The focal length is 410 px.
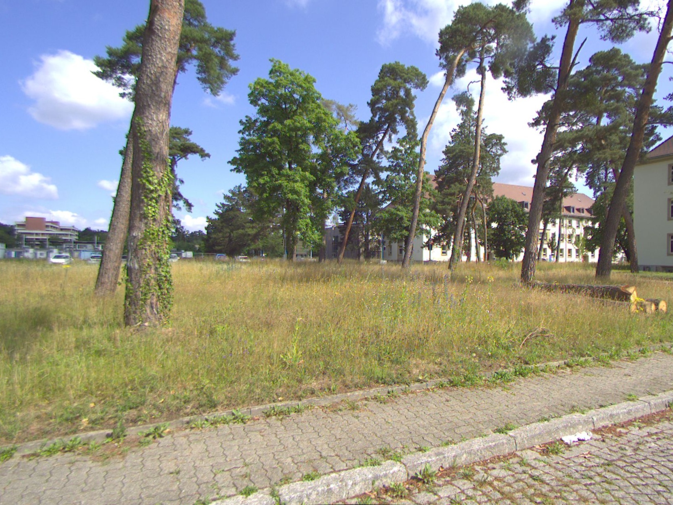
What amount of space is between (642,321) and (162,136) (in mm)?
8757

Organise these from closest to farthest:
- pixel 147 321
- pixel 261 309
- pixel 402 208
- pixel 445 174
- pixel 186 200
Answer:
1. pixel 147 321
2. pixel 261 309
3. pixel 402 208
4. pixel 186 200
5. pixel 445 174

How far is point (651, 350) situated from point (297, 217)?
32784mm

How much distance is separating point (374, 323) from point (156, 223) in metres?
3.57

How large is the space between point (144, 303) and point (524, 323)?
614cm

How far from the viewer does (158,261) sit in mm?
6106

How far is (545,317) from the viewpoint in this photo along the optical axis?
711cm

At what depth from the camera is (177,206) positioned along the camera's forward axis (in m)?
44.0

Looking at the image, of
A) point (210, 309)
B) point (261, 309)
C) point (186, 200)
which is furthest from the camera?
point (186, 200)

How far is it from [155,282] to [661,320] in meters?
9.09

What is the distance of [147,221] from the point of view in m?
5.93

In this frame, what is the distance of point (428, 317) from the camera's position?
277 inches

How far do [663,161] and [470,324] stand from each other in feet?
161

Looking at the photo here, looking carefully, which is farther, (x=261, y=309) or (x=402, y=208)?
(x=402, y=208)

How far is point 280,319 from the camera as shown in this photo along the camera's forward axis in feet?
22.3

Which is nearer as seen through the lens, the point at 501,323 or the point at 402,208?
the point at 501,323

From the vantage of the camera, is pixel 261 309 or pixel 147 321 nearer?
pixel 147 321

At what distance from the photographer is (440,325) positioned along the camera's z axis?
21.1 feet

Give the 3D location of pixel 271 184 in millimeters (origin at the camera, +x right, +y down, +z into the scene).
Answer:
(-6047, -6076, 39253)

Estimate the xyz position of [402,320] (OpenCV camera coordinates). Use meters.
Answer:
(1.11, 1.08, 6.82)

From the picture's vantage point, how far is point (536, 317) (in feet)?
22.5

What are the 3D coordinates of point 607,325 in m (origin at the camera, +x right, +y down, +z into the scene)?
(4.76, 1.24, 7.02)

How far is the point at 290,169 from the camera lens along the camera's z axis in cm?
3614
